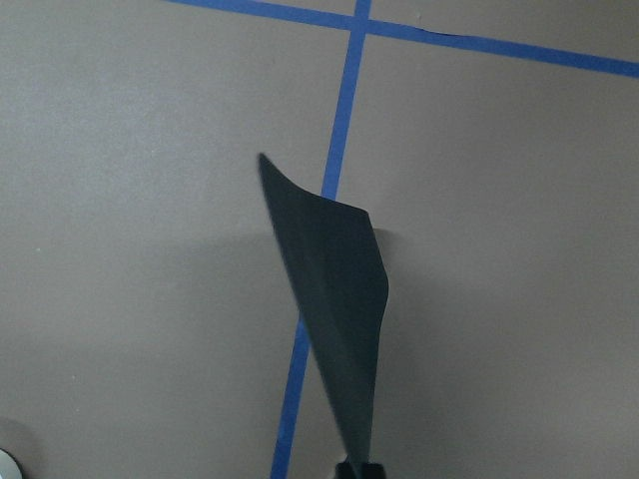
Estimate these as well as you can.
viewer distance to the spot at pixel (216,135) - 296 millimeters
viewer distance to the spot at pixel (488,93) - 286 millimeters
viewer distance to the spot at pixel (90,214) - 297 millimeters
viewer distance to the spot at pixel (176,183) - 295 millimeters
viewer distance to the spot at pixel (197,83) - 298 millimeters
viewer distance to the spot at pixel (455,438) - 278 millimeters
